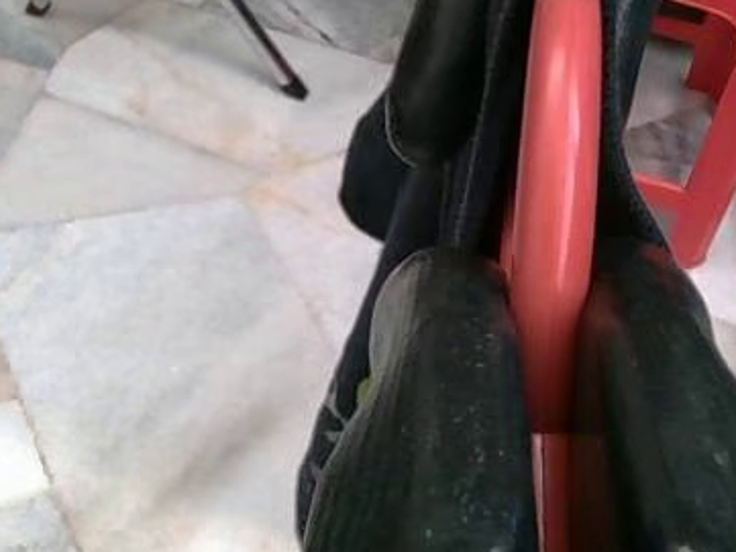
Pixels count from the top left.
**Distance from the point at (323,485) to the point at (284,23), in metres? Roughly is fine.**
Best guess: 1.26 m.

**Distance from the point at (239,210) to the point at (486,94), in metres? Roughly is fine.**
Best guess: 0.99 m.

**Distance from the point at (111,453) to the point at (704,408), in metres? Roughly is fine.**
Best guess: 0.92 m.

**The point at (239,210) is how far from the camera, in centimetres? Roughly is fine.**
Maybe 108 cm.

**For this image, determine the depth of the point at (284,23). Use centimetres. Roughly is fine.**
126 cm, roughly.

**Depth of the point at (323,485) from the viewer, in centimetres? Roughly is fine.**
7 cm.

